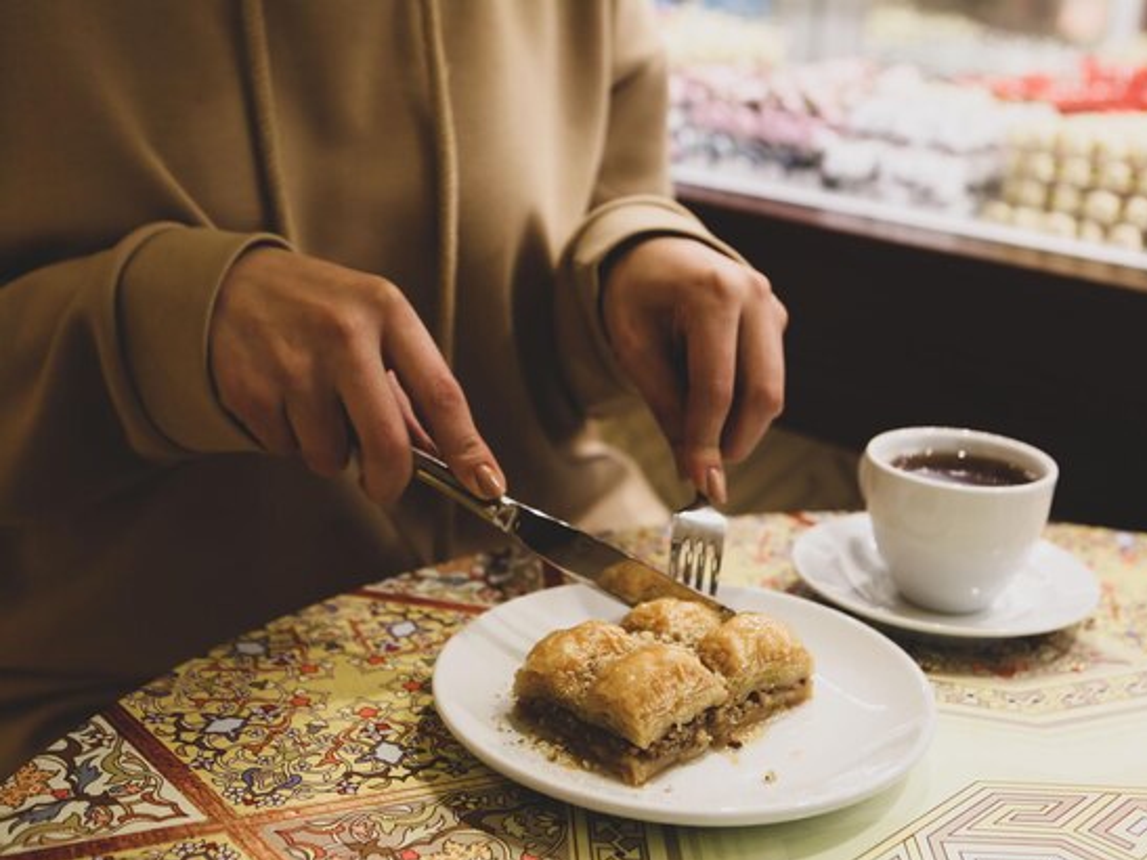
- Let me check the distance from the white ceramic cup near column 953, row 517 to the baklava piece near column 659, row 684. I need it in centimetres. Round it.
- 20 cm
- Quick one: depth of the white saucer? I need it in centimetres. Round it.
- 90 cm
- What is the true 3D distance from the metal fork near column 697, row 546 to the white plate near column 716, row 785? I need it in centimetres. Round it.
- 18 cm
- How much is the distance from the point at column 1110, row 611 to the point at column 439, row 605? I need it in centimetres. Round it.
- 32 cm
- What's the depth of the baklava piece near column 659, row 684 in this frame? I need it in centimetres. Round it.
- 73 cm
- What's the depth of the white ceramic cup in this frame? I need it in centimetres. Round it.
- 88 cm
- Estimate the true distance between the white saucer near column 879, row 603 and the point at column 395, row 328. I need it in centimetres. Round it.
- 26 cm
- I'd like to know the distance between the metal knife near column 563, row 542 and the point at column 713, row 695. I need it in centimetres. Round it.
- 12 cm
